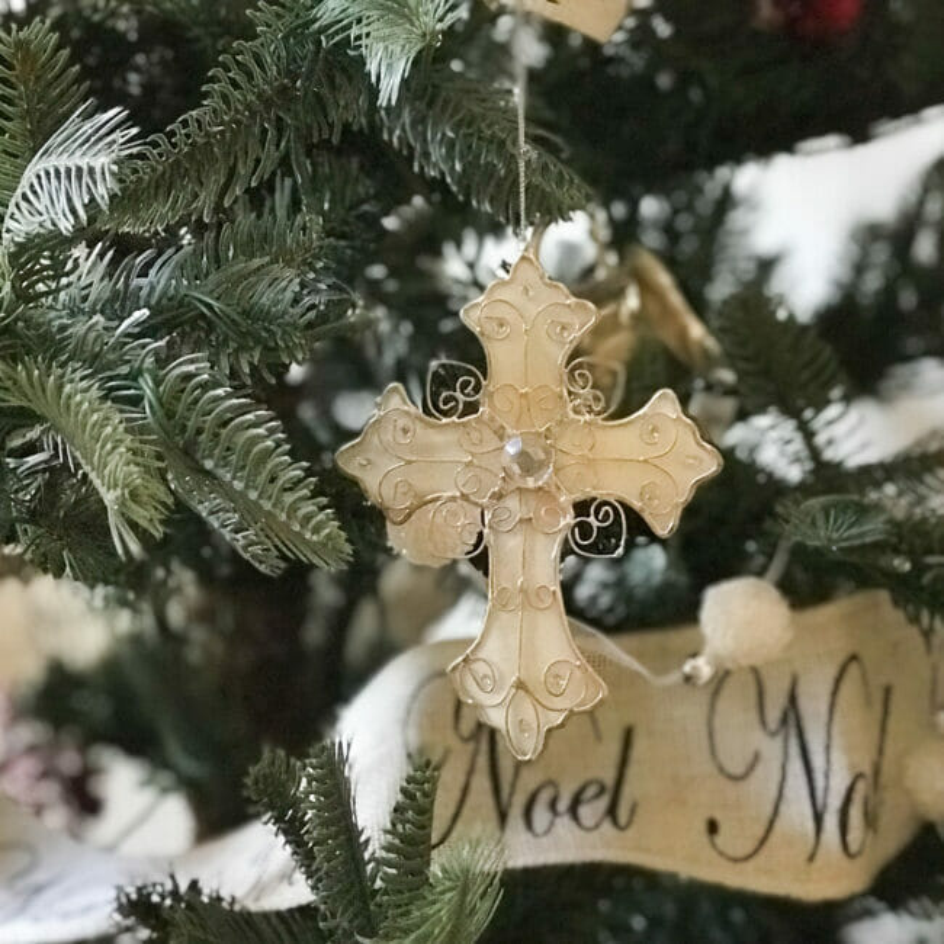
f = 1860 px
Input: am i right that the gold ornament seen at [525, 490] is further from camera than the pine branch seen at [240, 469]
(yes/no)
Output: Yes.
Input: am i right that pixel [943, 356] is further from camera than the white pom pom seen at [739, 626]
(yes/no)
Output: Yes.
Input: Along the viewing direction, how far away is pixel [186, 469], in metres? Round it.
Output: 0.41 metres.
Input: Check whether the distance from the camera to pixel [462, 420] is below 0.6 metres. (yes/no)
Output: Yes.
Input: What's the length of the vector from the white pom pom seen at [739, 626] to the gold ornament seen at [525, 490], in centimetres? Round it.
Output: 10 centimetres.
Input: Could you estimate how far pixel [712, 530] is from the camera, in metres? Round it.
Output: 0.60 metres.
